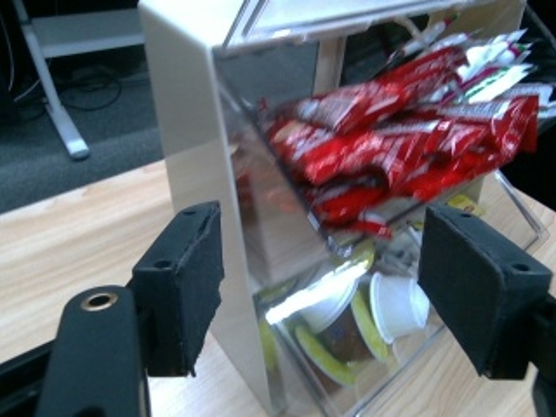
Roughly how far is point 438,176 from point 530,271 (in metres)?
0.091

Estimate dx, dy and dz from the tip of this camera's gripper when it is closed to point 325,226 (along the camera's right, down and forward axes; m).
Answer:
(0.005, -0.001, 0.022)

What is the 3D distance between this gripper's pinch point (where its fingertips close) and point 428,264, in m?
0.033

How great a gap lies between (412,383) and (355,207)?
240mm

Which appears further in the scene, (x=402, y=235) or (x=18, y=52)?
(x=18, y=52)

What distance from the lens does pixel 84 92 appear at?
5.985 feet

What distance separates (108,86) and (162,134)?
6.328 feet

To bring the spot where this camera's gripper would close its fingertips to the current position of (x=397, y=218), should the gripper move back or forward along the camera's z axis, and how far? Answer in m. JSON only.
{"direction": "forward", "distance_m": 0.033}

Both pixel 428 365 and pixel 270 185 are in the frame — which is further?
pixel 428 365

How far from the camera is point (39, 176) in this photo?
138.1cm

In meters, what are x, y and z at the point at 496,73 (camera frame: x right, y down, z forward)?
(0.136, -0.084, 0.231)

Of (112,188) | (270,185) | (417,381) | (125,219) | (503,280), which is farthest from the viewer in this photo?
(112,188)

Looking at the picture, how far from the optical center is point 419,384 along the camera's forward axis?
1.006 feet

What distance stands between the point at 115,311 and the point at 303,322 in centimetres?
19.2

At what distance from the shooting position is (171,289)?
2.75 inches

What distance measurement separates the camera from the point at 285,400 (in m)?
0.279

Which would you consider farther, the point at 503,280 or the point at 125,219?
the point at 125,219

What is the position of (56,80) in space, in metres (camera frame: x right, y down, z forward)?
(-1.071, -0.618, 1.833)

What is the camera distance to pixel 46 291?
1.117 ft

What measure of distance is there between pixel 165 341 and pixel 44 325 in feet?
1.012

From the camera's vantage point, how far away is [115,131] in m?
1.627

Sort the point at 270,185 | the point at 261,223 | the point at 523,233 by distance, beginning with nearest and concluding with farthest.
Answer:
the point at 270,185 → the point at 261,223 → the point at 523,233

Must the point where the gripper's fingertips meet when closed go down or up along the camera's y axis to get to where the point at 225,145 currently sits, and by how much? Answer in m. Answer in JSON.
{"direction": "up", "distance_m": 0.035}

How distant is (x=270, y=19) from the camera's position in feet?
0.460

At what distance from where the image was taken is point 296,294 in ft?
0.773

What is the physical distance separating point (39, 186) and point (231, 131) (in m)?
1.446

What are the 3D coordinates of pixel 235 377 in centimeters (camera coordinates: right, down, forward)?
(-3.4, 13.5, 30.1)
